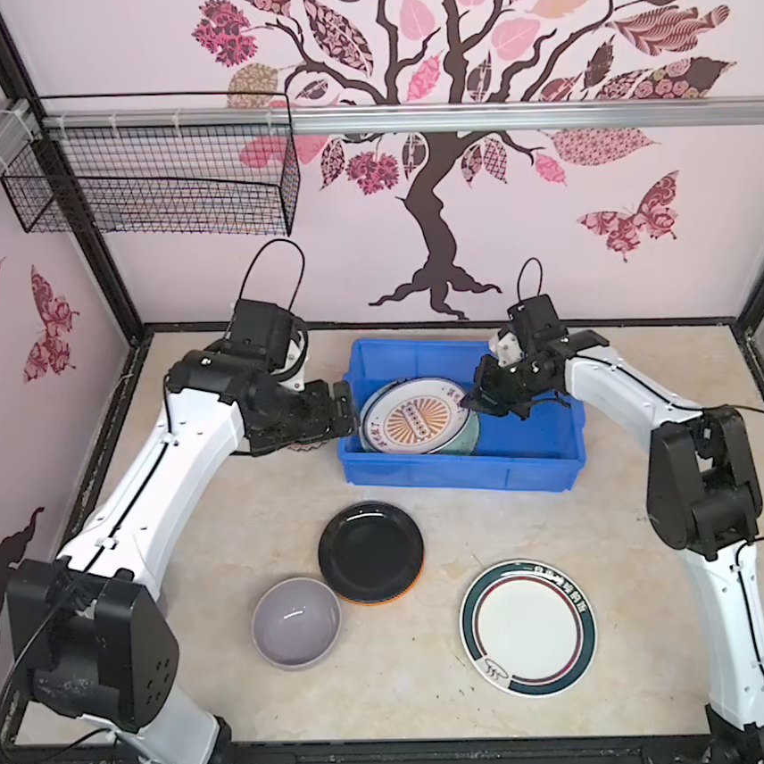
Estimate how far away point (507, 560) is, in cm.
92.6
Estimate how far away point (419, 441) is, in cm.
100.4
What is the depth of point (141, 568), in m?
0.452
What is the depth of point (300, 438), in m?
0.743
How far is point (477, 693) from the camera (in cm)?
82.7
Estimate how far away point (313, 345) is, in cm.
120.6
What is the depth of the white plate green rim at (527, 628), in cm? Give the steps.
True span ≈ 19.1 cm
Endpoints: (477, 678), (577, 578)
Span in the image = √((577 − 477)² + (678 − 578)²) = 141 px
Focal length ≈ 650 px
Depth = focal length × true span / span in the image = 650 × 19.1 / 141 = 88.0 cm
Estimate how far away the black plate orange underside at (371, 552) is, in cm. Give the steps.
True span ≈ 15.6 cm
Endpoints: (332, 513), (410, 591)
Span in the image = √((410 − 332)² + (591 − 513)²) = 110 px
Depth = focal length × true span / span in the image = 650 × 15.6 / 110 = 92.2 cm
